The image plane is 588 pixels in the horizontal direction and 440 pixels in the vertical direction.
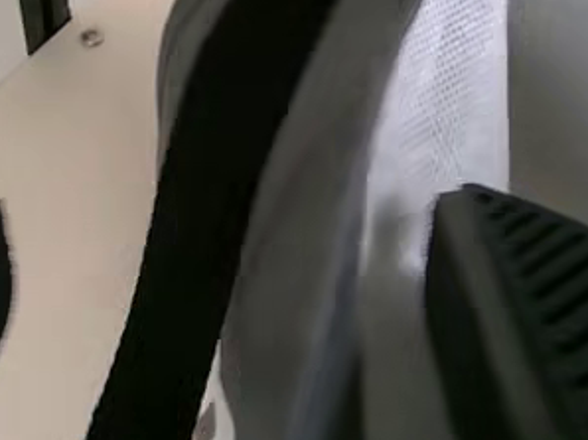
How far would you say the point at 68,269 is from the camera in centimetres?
41.7

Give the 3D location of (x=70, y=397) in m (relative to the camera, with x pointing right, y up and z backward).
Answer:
(-0.113, -0.089, -0.395)

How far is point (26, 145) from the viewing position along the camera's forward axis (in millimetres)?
437

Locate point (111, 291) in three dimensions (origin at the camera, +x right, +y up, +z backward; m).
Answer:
(-0.098, -0.038, -0.418)

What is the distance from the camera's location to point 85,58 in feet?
1.527

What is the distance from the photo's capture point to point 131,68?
1.541 ft

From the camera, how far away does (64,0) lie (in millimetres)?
453

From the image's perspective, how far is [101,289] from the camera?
41.7 centimetres

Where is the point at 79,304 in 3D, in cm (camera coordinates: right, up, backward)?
(-11.4, -4.4, -41.2)

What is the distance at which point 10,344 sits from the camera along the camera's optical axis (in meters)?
0.396

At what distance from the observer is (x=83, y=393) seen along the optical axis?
1.303ft

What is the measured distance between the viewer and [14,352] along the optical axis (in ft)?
1.298
